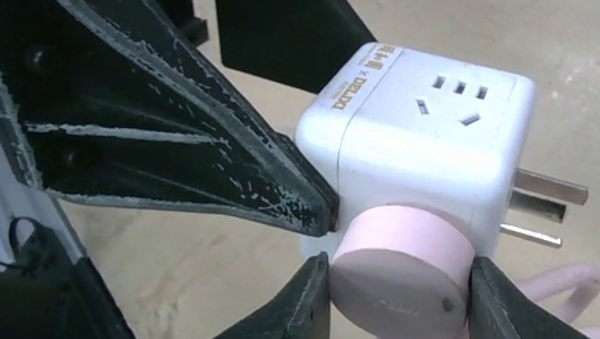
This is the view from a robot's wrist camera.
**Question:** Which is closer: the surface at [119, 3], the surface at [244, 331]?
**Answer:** The surface at [244, 331].

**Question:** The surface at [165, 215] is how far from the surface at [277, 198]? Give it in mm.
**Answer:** 329 millimeters.

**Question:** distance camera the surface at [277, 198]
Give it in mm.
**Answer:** 151 millimeters.

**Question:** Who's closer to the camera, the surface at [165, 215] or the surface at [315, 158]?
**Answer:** The surface at [315, 158].

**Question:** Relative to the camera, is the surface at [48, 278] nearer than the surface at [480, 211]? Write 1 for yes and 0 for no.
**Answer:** 0

